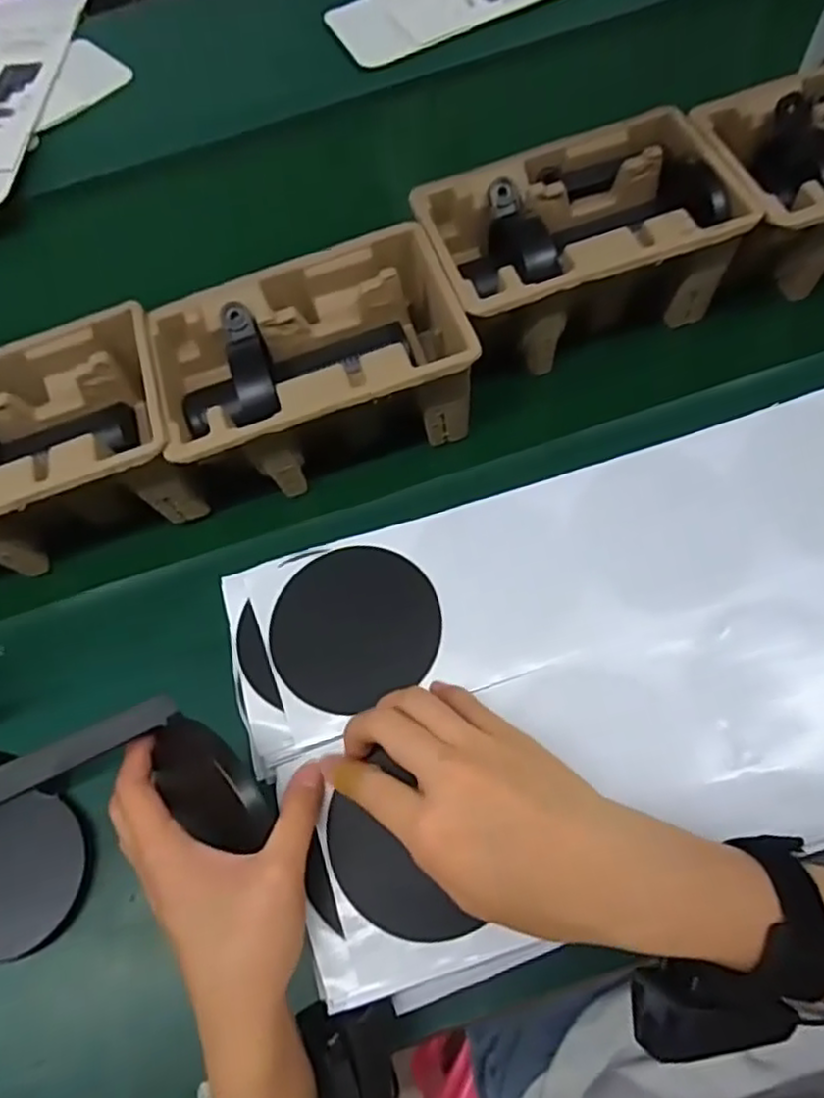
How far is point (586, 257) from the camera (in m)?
0.501
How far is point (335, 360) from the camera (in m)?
0.480
